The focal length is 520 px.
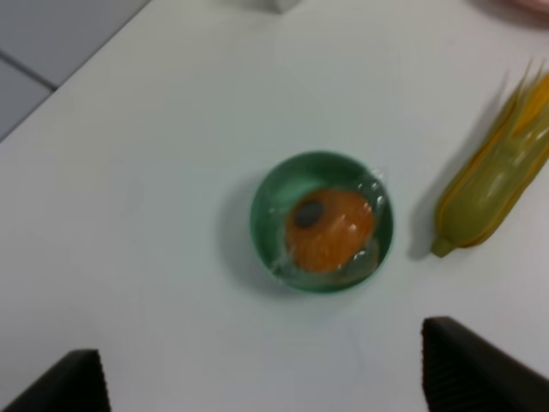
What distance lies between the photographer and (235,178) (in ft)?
1.514

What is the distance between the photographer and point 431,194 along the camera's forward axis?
17.43 inches

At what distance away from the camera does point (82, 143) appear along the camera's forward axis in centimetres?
48.3

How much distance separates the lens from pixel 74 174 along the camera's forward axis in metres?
0.479

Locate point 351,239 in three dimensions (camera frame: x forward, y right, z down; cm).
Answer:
(36.7, 5.5, 2.6)

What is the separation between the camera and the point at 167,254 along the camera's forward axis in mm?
455

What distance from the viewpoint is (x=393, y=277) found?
0.432 m

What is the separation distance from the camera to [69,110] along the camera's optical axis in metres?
0.490

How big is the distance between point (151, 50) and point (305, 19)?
14.6 centimetres

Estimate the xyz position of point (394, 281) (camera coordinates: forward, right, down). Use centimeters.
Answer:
(43.1, 9.9, 6.5)

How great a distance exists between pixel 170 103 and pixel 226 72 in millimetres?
59

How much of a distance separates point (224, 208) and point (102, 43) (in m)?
0.207

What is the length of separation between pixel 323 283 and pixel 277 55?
0.213 meters

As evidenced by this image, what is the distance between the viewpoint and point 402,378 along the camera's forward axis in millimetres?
414

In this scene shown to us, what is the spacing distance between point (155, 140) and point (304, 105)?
138 millimetres

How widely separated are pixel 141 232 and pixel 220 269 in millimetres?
79

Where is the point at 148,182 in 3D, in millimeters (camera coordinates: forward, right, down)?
(468, -112, -18)

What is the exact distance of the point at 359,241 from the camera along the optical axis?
1.226ft
